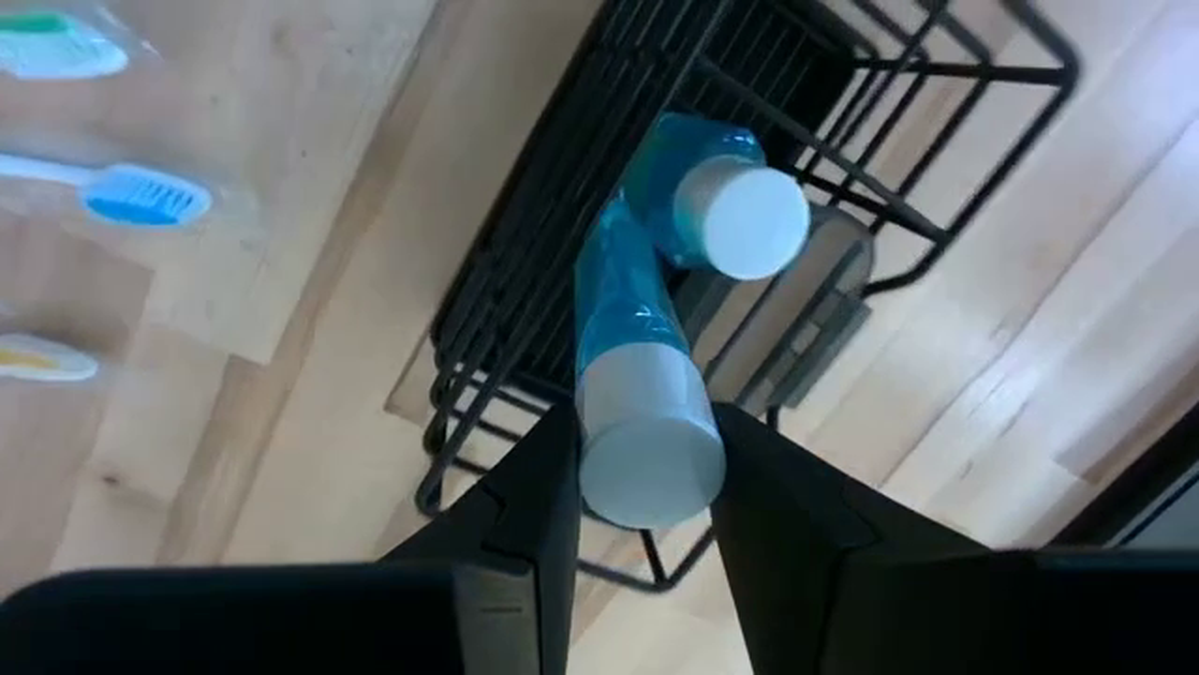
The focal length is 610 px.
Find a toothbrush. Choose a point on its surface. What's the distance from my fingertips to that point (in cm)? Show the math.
Where the fingertips would meet: pixel (654, 434), depth ~ 10.9 cm
Toothbrush: pixel (139, 197), depth ~ 18.1 cm
Forward = object depth - fingertip depth = 18.1 - 10.9 = 7.2 cm
Right of the fingertips ~ -14.8 cm
Down from the fingertips ~ -5.9 cm
Straight-line distance = sqrt(forward**2 + right**2 + down**2) = sqrt(7.2**2 + (-14.8)**2 + (-5.9)**2) = 17.5 cm
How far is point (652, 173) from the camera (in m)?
0.155
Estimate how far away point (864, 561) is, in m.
0.057
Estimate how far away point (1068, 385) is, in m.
0.289
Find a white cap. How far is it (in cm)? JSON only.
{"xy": [651, 471], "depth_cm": 8.9}
